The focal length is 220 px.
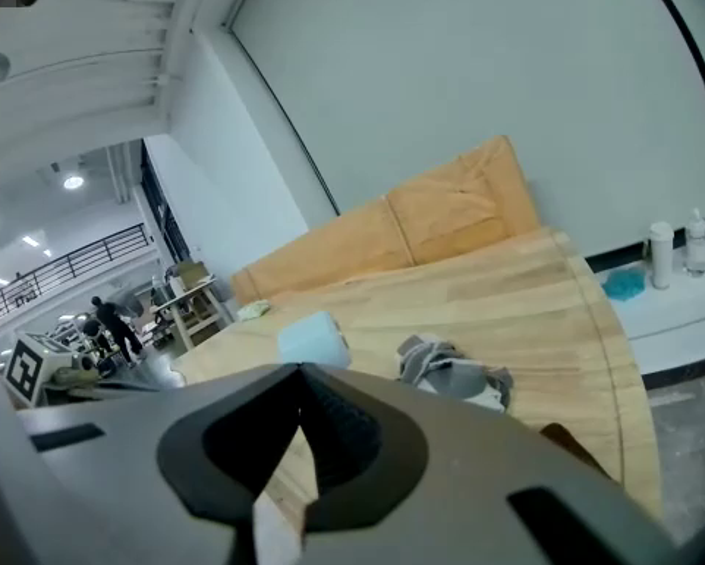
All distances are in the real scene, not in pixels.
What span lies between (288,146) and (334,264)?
0.704m

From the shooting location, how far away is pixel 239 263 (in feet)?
5.508

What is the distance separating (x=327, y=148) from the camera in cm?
102.6

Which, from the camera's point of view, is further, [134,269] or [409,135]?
[134,269]

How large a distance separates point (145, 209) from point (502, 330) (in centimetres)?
715.4

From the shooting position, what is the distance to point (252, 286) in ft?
5.216

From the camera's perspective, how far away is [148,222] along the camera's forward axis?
4.208m

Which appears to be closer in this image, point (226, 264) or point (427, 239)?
point (427, 239)

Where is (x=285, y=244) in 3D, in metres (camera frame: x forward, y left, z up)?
(1.213, 0.383, 0.217)

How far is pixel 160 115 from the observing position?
4.112 feet

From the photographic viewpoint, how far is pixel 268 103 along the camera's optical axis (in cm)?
96.8

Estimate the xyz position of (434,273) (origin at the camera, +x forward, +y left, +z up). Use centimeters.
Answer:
(63.4, -23.4, 2.2)

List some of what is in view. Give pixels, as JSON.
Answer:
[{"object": "fan", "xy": [309, 336]}]

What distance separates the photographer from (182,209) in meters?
2.021

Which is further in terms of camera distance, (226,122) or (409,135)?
(226,122)

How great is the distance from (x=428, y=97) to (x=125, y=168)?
6.740m

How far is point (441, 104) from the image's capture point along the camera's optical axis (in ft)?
2.234

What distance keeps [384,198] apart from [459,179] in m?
0.252
